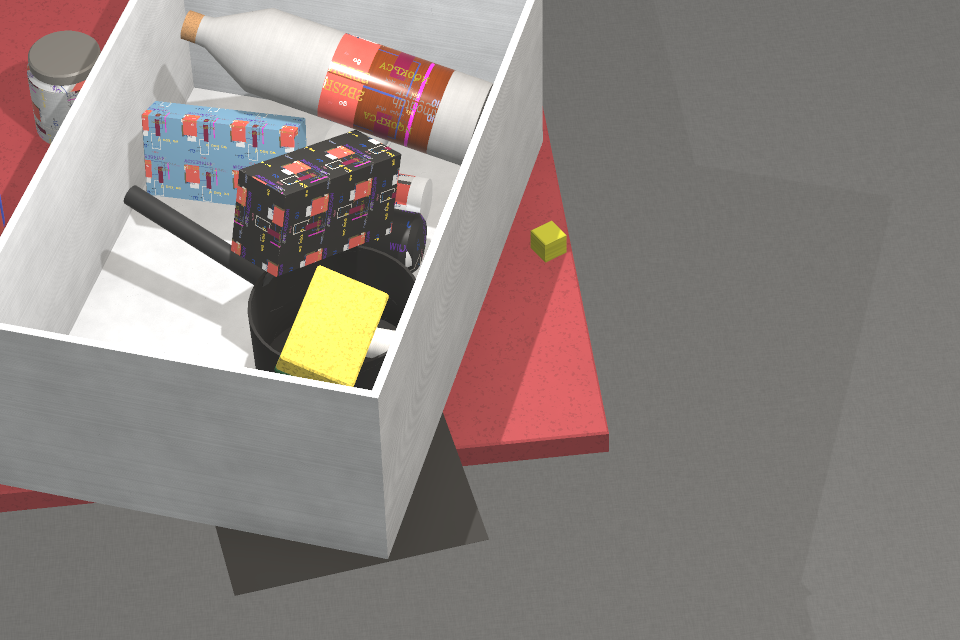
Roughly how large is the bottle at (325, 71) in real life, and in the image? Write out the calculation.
True span ≈ 31.3 cm
Edges: (183, 23), (477, 124)
Span in the image = √((477 − 183)² + (124 − 23)²) = 311 px
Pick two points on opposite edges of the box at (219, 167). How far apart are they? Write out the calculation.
True span ≈ 9.6 cm
Edges: (216, 202), (226, 109)
Span in the image = √((226 − 216)² + (202 − 109)²) = 94 px
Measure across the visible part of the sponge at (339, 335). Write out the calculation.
True span ≈ 7.3 cm
Edges: (296, 318), (368, 348)
Span in the image = √((368 − 296)² + (348 − 318)²) = 78 px
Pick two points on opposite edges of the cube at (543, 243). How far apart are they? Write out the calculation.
True span ≈ 3.8 cm
Edges: (532, 249), (564, 233)
Span in the image = √((564 − 532)² + (249 − 233)²) = 36 px
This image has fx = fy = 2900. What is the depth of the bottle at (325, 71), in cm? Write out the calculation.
Distance = focal length × true span ÷ span in the image = 2900 × 31.3 ÷ 311 = 291.9 cm
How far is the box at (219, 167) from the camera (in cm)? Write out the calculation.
Distance = focal length × true span ÷ span in the image = 2900 × 9.6 ÷ 94 = 296.2 cm
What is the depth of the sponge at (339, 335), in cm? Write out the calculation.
Distance = focal length × true span ÷ span in the image = 2900 × 7.3 ÷ 78 = 271.4 cm
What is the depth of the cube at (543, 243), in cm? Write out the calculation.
Distance = focal length × true span ÷ span in the image = 2900 × 3.8 ÷ 36 = 306.1 cm
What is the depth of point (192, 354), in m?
2.90
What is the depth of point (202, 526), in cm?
381.5
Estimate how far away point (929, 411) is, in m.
3.94
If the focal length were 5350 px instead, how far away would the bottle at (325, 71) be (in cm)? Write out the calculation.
Distance = focal length × true span ÷ span in the image = 5350 × 31.3 ÷ 311 = 538.4 cm
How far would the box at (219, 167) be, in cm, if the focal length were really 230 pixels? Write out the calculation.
Distance = focal length × true span ÷ span in the image = 230 × 9.6 ÷ 94 = 23.5 cm
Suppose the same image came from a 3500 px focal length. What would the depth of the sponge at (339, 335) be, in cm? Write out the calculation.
Distance = focal length × true span ÷ span in the image = 3500 × 7.3 ÷ 78 = 327.6 cm
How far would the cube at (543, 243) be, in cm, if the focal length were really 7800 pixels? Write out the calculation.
Distance = focal length × true span ÷ span in the image = 7800 × 3.8 ÷ 36 = 823.3 cm
